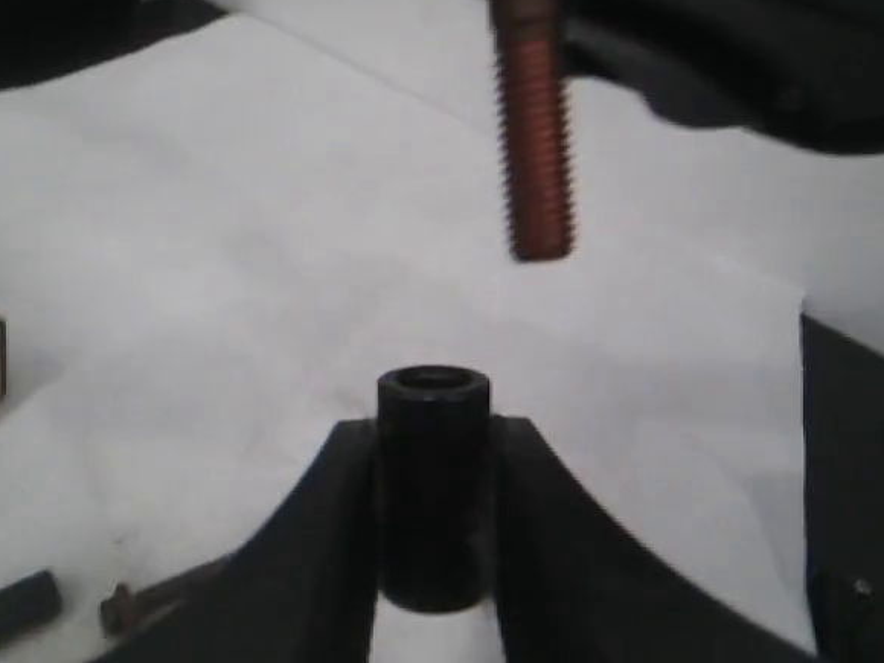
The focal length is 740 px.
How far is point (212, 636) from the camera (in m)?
0.064
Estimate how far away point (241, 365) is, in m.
0.439
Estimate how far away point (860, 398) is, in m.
0.593
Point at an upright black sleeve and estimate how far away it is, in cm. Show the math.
Location: (433, 496)
Edge pixels: (434, 366), (434, 613)
Apparent size = 613 − 366 = 247 px
Actual size ≈ 3.5 cm
Depth = focal length × actual size / apparent size = 740 × 3.5 / 247 = 10.5 cm
